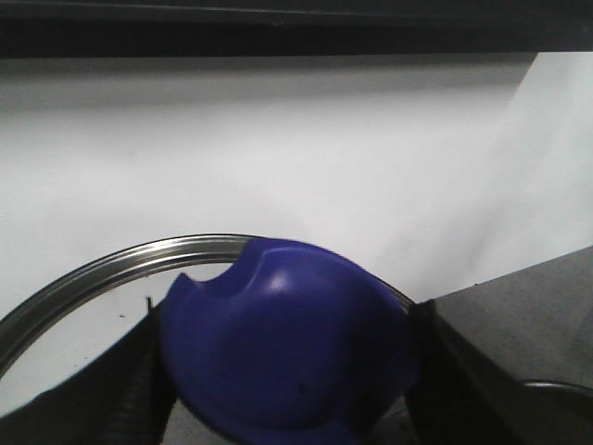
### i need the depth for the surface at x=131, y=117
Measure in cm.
~28 cm

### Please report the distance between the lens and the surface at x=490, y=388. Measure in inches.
~3 in

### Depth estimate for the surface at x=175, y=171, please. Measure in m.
~0.31 m

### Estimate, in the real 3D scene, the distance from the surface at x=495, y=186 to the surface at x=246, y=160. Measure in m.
~0.30 m

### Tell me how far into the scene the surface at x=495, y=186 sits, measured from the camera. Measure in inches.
~20 in

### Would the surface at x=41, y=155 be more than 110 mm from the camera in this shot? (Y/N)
Y

